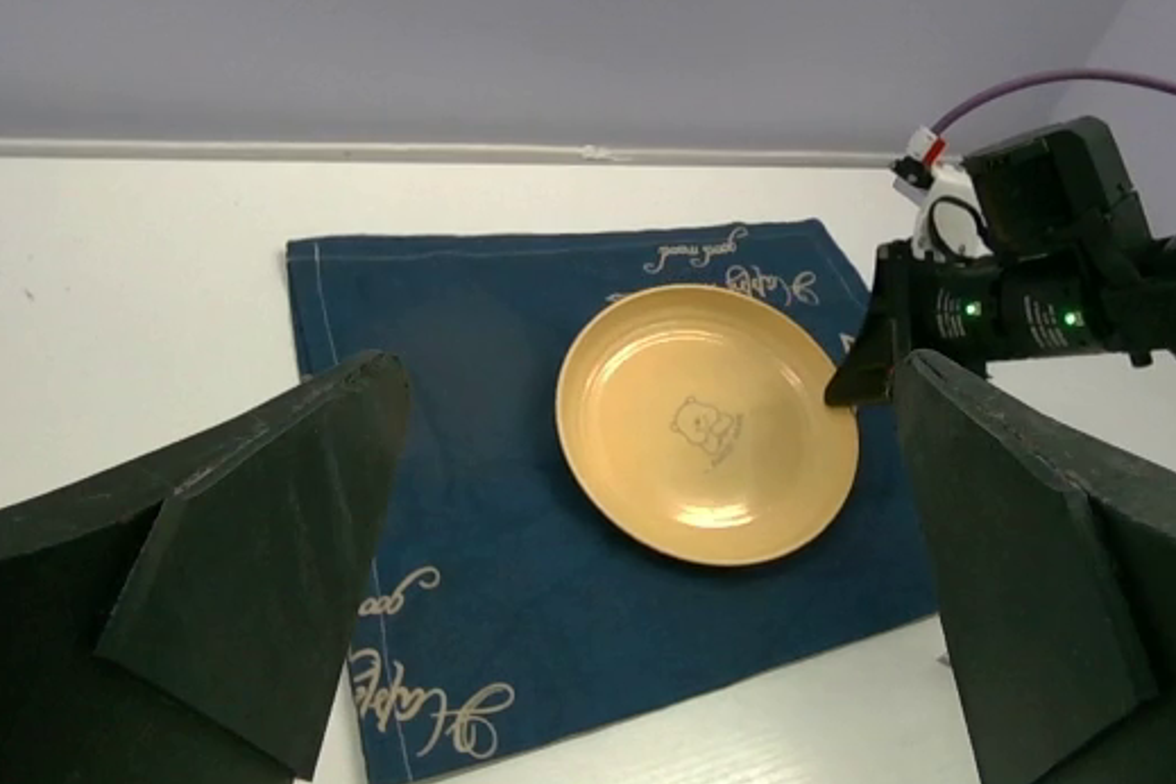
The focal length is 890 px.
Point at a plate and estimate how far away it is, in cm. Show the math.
Position in the image: (705, 442)
Endpoints: (558, 425), (855, 425)
Span in pixels = 855 − 558 = 297 px
Actual span ≈ 19.8 cm
Depth = focal length × actual span ÷ span in pixels = 890 × 19.8 ÷ 297 = 59.3 cm
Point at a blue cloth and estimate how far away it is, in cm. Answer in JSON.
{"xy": [524, 626], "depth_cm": 46.8}
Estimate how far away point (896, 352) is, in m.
0.522
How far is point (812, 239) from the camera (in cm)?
80.9
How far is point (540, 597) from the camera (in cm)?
48.2
